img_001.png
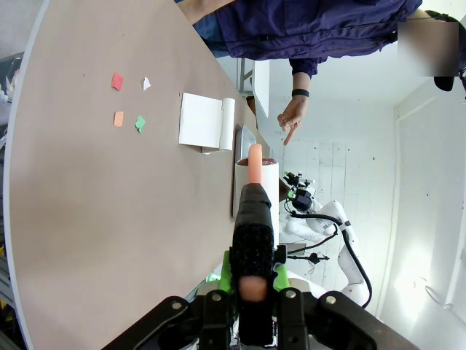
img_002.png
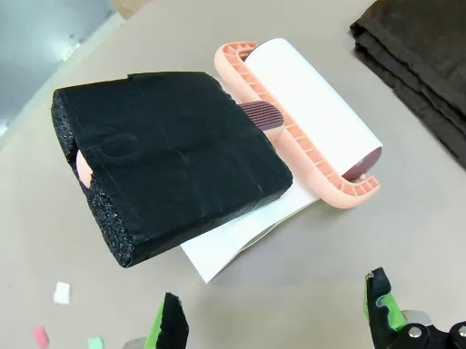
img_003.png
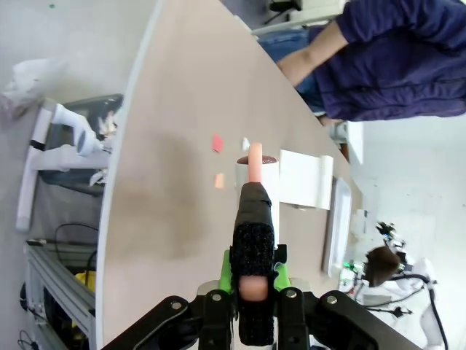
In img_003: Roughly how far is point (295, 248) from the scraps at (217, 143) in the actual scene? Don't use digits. three hundred seventy-nine millimetres
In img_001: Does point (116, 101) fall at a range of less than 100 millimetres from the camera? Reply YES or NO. NO
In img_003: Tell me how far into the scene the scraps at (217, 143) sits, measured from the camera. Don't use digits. three hundred fifty-one millimetres
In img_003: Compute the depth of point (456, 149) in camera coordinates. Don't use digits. two thousand eight hundred seventy-five millimetres
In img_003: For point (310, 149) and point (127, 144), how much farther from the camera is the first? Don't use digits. four hundred forty-two millimetres
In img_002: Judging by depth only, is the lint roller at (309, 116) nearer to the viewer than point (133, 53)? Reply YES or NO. YES
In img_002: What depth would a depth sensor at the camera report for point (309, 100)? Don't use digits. one hundred ninety-one millimetres
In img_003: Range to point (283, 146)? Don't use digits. five hundred twenty-six millimetres
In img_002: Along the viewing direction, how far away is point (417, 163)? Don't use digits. two hundred twenty-three millimetres
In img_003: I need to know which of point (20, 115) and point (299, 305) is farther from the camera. point (20, 115)
